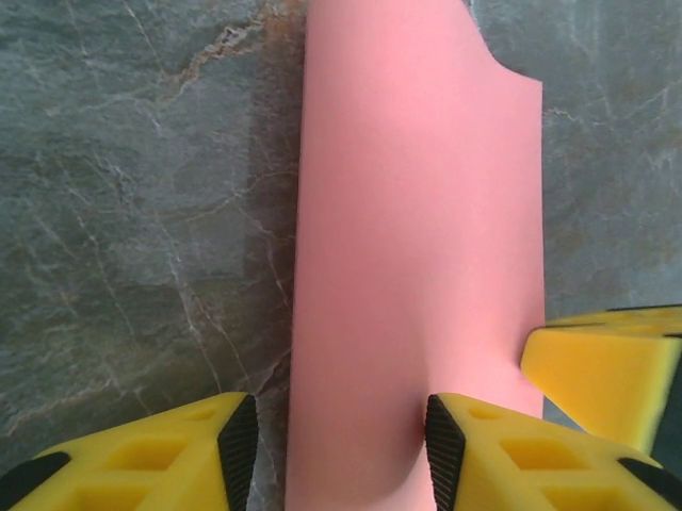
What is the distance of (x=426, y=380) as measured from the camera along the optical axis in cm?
10.6

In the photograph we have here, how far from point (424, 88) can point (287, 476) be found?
0.104 meters

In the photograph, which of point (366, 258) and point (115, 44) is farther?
point (366, 258)

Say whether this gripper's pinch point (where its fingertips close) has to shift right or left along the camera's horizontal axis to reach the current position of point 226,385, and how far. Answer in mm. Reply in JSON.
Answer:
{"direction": "left", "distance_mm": 26}

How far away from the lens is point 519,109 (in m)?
0.136

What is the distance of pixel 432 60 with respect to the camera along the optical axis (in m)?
0.103

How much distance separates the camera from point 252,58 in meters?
0.089

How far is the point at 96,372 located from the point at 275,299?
39 millimetres

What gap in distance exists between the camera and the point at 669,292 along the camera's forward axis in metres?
0.231

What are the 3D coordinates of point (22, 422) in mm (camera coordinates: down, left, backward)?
(30, 56, -75)

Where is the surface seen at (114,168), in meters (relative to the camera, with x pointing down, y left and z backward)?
(-0.016, 0.041, -0.078)

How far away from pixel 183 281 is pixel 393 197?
1.98 inches

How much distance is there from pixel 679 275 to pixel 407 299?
22.3 cm

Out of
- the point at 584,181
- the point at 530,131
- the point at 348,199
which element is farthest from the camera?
the point at 584,181

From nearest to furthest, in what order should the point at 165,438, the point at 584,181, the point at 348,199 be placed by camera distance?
the point at 165,438 → the point at 348,199 → the point at 584,181

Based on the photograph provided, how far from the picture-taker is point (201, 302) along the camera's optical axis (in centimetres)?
9.0

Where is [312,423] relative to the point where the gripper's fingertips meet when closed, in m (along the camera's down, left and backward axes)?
(0.004, 0.007, -0.003)

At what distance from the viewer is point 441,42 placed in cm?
10.6

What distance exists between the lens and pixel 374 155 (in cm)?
9.5

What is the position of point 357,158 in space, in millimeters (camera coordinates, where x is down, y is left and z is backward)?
(-22, -5, -93)

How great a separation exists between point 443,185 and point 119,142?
7.5cm

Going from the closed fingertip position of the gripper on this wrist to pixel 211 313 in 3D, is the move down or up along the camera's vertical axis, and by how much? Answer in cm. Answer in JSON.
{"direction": "up", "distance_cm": 2.2}

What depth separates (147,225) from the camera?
8.2 centimetres

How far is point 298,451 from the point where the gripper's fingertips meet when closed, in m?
0.019

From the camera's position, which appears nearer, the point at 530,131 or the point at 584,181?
the point at 530,131

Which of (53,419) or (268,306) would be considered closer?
(53,419)
